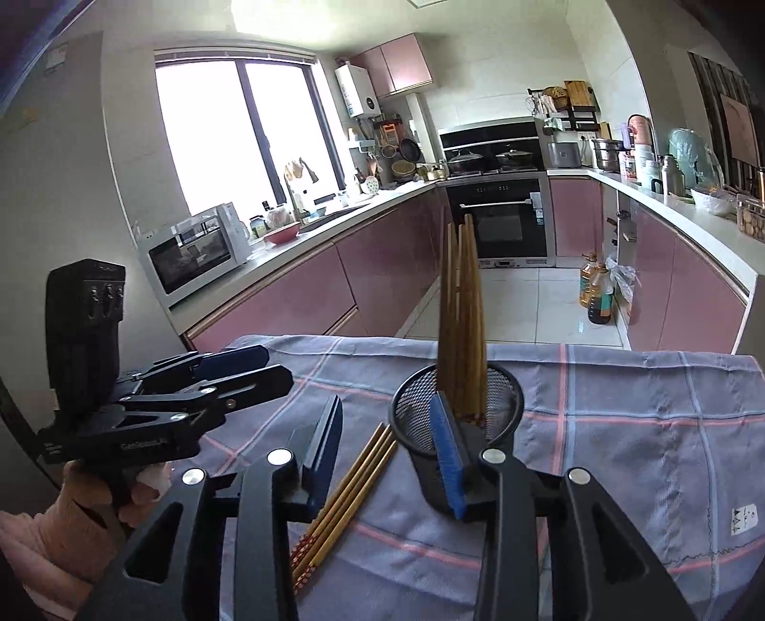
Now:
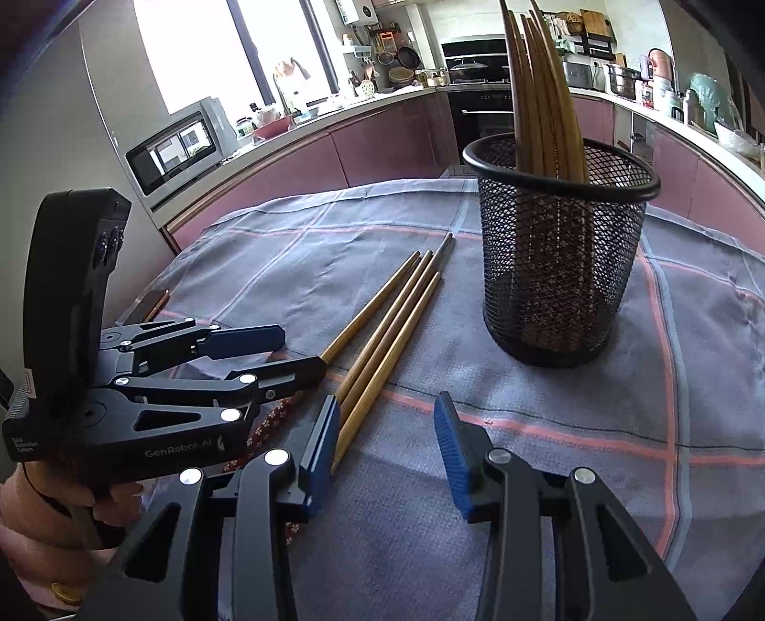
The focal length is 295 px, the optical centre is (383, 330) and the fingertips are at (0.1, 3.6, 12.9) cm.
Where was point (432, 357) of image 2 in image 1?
[382, 505]
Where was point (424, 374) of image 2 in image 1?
[375, 515]
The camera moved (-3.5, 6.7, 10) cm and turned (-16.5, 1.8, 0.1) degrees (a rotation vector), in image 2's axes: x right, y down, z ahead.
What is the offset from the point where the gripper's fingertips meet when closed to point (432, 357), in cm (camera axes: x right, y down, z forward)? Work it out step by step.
Same point in image 1: (382, 505)
Lens distortion: large, but it has little effect on this depth
With the camera's turn undone = (382, 505) rotated by (16.5, -1.8, -0.1) degrees = (374, 405)
Shift in x = 374 − 432 = -58 px
Pixels from centre = 374 − 383 = -9 px
Depth = (focal length × move right − pixels from centre × move ahead) ÷ shift = (295 × (-3.5) − (-9) × 10) ÷ (-58) = (-1032.5 − (-90)) ÷ (-58) = -942.5 ÷ (-58) = 16.2 cm
Right of the camera = (x − centre x) × depth ÷ focal length = (432 − 383) × 16.2 ÷ 295 = 2.7 cm
Down from the camera = (y − centre y) × depth ÷ focal length = (357 − 330) × 16.2 ÷ 295 = 1.5 cm
From the fingertips = (right, down, depth) − fingertips = (2.7, 1.5, 16.2) − (0.1, 3.6, 12.9) = (2.6, -2.1, 3.3) cm
Would the fingertips close on that exact spot? no
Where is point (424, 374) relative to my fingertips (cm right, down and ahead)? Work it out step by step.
Same point in image 1: (375, 515)
Lens distortion: large, but it has little effect on this depth
With the camera's turn undone = (375, 515) rotated by (16.5, -1.8, -0.1) degrees = (367, 412)
Shift in x = 367 − 424 = -57 px
Pixels from centre = 367 − 383 = -16 px
Depth = (focal length × move right − pixels from centre × move ahead) ÷ shift = (295 × (-3.5) − (-16) × 10) ÷ (-57) = (-1032.5 − (-160)) ÷ (-57) = -872.5 ÷ (-57) = 15.3 cm
Right of the camera = (x − centre x) × depth ÷ focal length = (424 − 383) × 15.3 ÷ 295 = 2.1 cm
Down from the camera = (y − centre y) × depth ÷ focal length = (374 − 330) × 15.3 ÷ 295 = 2.3 cm
From the fingertips = (right, down, depth) − fingertips = (2.1, 2.3, 15.3) − (0.1, 3.6, 12.9) = (2.0, -1.3, 2.4) cm
Would the fingertips close on that exact spot? no
